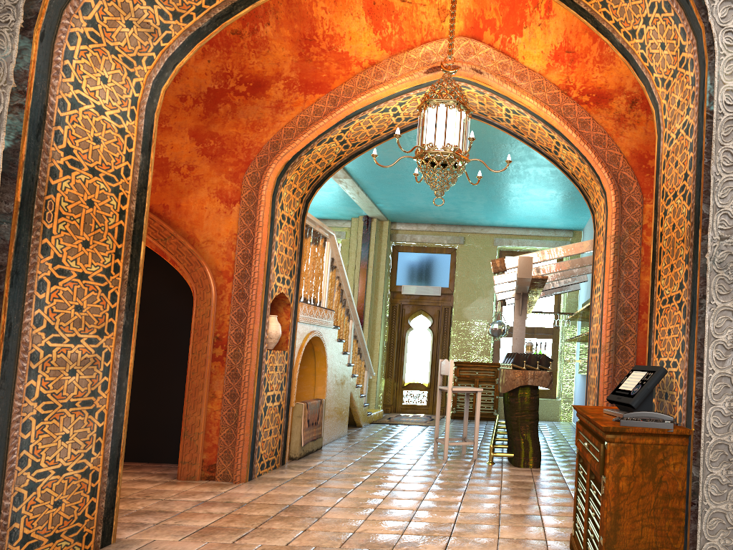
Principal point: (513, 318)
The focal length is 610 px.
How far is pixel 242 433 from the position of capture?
20.2 ft

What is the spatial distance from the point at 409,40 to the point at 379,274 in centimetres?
795

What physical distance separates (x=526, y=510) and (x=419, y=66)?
4.63m

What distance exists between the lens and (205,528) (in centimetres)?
457

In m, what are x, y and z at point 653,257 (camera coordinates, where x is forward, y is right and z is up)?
(4.25, 0.97, 0.43)

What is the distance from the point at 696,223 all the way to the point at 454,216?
10.5 m

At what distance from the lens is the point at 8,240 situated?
3148mm

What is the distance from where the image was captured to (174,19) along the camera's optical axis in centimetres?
406

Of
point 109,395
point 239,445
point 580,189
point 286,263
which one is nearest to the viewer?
point 109,395

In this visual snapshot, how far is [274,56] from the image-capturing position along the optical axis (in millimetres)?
6463

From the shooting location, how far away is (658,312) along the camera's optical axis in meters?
4.01

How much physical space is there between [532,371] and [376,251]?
24.5 ft

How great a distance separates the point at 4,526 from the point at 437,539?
257 centimetres

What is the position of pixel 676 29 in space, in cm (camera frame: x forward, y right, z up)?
(357, 93, 169)

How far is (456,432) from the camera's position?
11.0 metres

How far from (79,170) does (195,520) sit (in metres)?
2.71

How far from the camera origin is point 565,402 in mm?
14032

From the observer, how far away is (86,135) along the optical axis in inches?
144

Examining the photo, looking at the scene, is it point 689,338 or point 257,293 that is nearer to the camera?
point 689,338

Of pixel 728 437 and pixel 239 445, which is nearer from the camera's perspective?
pixel 728 437

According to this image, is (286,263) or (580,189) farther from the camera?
(580,189)

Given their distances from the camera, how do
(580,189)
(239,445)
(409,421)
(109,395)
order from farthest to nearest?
1. (409,421)
2. (580,189)
3. (239,445)
4. (109,395)

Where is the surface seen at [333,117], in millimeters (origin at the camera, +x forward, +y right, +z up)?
(6413, -1933, 2112)
